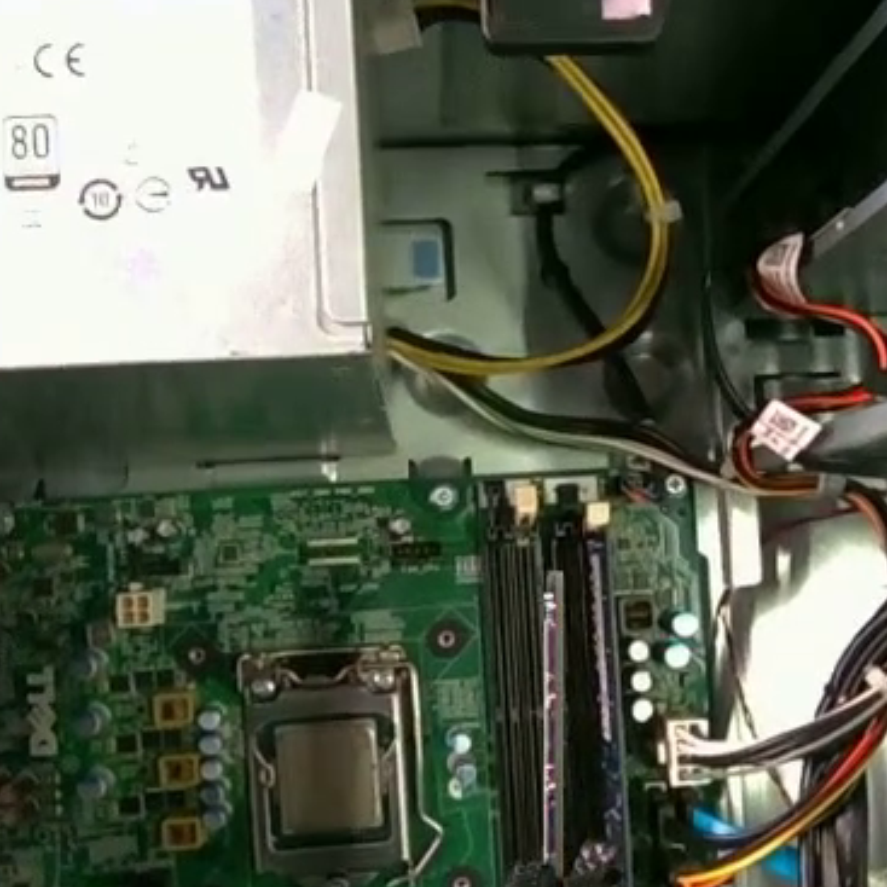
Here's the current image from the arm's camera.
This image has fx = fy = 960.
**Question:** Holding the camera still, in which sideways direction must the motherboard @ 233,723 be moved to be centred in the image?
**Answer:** right

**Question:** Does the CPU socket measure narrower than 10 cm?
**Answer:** Yes.

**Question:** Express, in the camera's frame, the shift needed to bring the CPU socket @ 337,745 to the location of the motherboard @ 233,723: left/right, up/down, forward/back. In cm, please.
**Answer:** 3.2 to the left, 0.6 up, 0.3 forward

